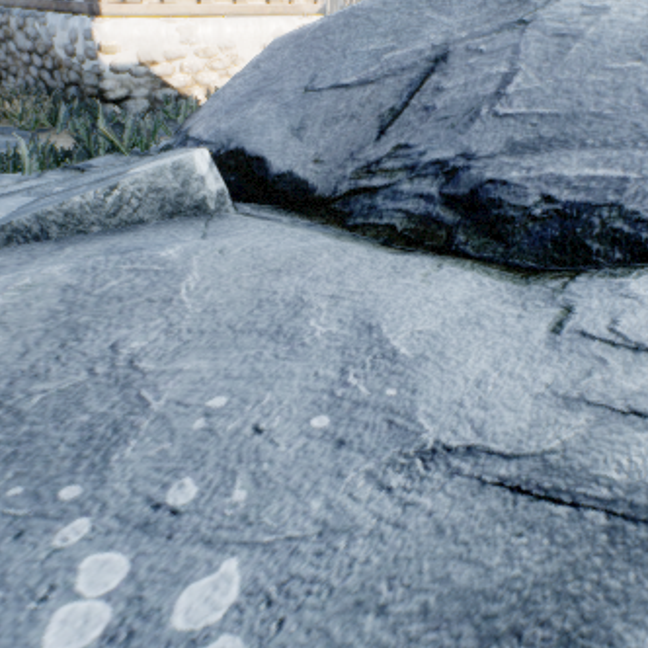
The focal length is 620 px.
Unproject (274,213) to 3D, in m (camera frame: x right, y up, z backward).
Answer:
(-0.26, 0.61, -3.32)

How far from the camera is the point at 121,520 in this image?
1639mm

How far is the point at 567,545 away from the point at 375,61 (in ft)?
9.92

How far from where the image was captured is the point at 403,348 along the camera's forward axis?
2.22 meters

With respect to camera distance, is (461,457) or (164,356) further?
(164,356)

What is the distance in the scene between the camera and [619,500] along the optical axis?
1.70m

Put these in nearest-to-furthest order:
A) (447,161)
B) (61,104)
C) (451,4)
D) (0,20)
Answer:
1. (447,161)
2. (451,4)
3. (61,104)
4. (0,20)

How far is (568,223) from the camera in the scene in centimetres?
280

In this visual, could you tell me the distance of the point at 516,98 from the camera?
314 centimetres

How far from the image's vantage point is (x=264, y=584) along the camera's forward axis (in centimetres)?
152

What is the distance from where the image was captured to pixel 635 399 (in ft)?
6.58

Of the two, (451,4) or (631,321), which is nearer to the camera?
(631,321)

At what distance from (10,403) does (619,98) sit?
295 centimetres

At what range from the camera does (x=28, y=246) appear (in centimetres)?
257

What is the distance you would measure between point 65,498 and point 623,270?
229 cm

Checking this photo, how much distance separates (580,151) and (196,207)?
1882mm

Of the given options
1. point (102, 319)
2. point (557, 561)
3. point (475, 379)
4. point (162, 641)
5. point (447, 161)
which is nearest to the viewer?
point (162, 641)

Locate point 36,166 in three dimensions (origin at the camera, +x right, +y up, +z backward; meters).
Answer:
(-1.86, 1.04, -4.02)

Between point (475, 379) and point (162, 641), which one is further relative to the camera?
point (475, 379)

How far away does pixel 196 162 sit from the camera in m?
3.04

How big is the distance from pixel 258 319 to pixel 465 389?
31.3 inches

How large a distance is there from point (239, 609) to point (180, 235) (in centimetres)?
170

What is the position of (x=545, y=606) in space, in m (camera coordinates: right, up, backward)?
(0.51, -0.63, -1.48)
